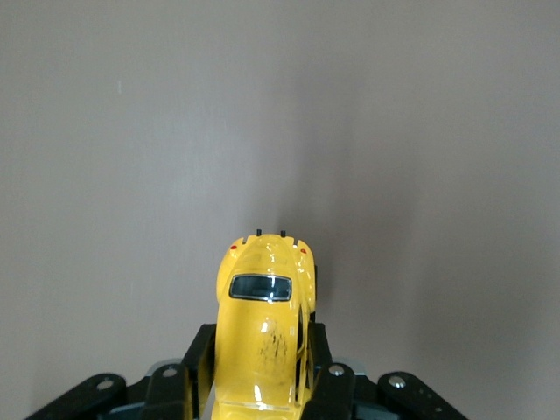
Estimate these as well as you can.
which farther the spot at (421, 405) or the spot at (334, 118): the spot at (334, 118)
distance from camera to the spot at (93, 21): 27.5 cm
the spot at (129, 292) distance to camera: 29.1 cm
